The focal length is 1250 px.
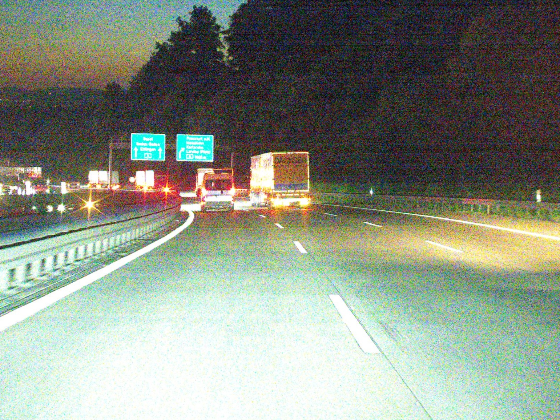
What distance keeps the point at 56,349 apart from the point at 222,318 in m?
3.42

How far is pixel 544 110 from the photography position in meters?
75.9

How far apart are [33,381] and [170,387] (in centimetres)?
114

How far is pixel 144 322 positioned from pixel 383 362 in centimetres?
392

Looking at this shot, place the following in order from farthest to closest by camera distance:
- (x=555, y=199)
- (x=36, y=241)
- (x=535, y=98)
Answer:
(x=535, y=98) → (x=555, y=199) → (x=36, y=241)

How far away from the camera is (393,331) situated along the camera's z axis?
1360cm

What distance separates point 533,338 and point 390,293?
5467mm

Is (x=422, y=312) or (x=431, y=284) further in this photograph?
(x=431, y=284)

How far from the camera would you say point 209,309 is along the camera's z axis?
15921 millimetres

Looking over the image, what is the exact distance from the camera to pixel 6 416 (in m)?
8.40

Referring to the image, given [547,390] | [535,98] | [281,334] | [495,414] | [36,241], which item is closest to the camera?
[495,414]

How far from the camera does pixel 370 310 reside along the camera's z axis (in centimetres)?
1590

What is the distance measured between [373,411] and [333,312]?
6.95 meters

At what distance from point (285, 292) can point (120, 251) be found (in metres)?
11.9

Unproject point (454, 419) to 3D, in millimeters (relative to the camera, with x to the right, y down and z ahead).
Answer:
(1177, 1404, 8409)

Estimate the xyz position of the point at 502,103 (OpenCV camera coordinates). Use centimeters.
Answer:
(1422, -677, 7982)

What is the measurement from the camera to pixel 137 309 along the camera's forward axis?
15.9 metres

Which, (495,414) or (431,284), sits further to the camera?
(431,284)

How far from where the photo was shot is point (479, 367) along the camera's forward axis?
10950 millimetres

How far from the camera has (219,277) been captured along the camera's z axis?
21608mm

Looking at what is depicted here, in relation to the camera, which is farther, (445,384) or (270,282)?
(270,282)

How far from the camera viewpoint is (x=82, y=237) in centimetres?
2272

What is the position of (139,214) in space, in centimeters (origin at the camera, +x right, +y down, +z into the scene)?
(-367, 11, 3248)
